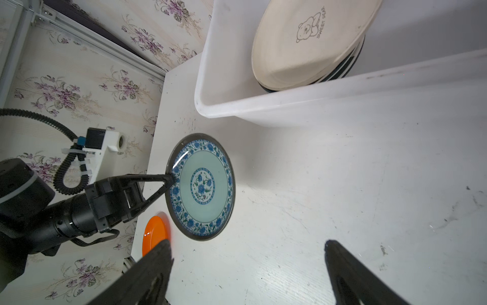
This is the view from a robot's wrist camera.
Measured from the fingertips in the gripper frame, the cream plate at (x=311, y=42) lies 9.7 cm to the right, 10.8 cm up and 22.1 cm forward.
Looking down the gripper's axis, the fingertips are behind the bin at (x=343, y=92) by 7.0 cm.
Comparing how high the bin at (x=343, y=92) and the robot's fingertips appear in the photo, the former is higher.
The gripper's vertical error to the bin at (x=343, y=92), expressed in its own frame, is 6.7 cm up.
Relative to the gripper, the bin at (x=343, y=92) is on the right.
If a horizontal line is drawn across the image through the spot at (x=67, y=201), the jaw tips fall below it.
